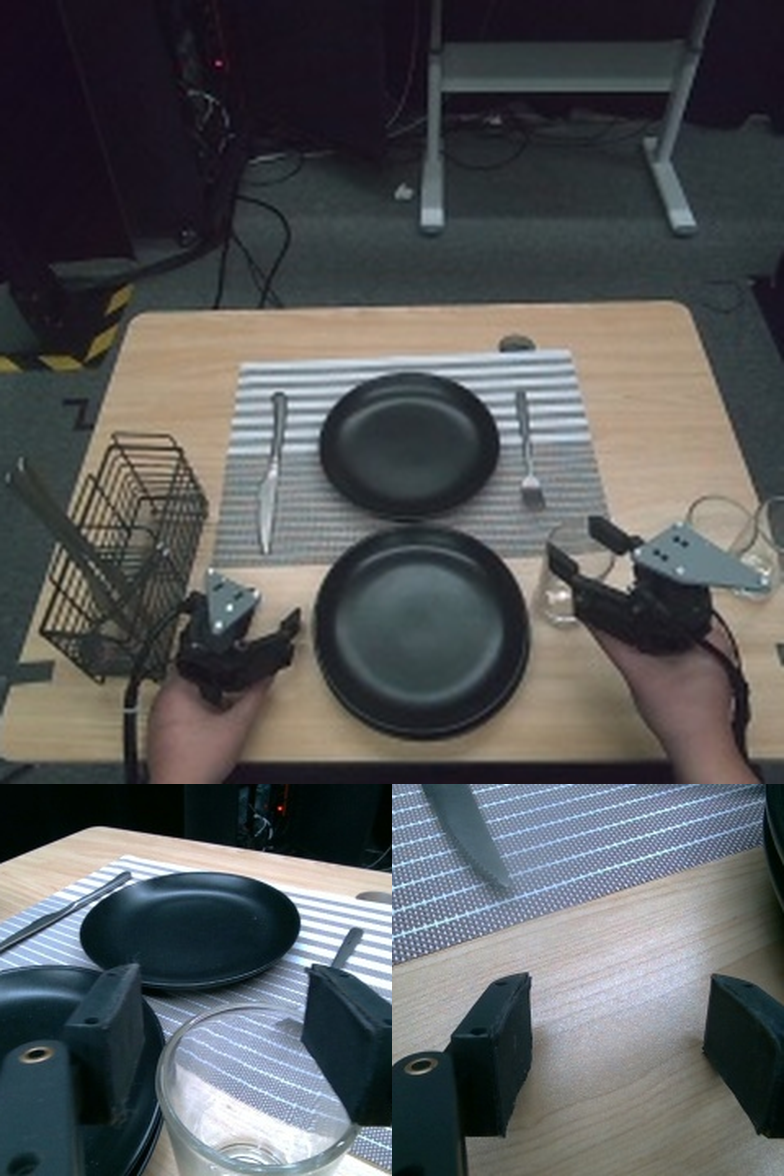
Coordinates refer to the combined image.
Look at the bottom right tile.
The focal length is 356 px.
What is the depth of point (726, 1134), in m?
0.096
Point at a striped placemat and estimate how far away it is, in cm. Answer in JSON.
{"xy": [582, 858], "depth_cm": 15.0}
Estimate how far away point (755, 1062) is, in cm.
7.3
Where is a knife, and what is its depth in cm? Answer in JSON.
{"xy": [466, 833], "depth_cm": 15.3}
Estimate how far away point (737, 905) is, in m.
0.138
